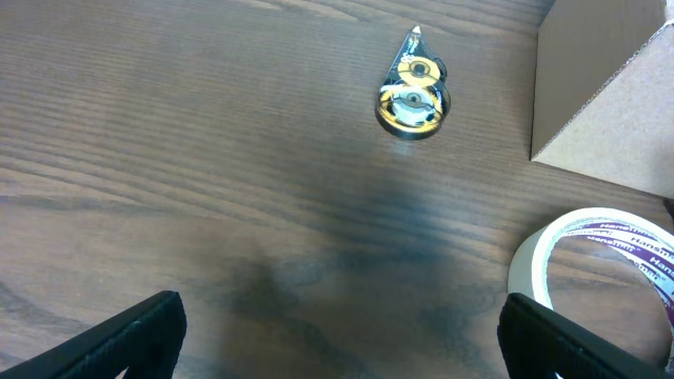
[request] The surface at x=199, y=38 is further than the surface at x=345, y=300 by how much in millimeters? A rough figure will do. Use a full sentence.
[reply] With the surface at x=345, y=300 set to zero depth, the surface at x=199, y=38 sits at 81 millimeters.
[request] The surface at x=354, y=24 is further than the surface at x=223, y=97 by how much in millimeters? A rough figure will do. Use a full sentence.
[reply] With the surface at x=223, y=97 set to zero depth, the surface at x=354, y=24 sits at 38 millimeters.
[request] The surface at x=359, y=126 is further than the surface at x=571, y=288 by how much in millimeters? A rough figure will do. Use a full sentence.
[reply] With the surface at x=571, y=288 set to zero depth, the surface at x=359, y=126 sits at 42 millimeters.
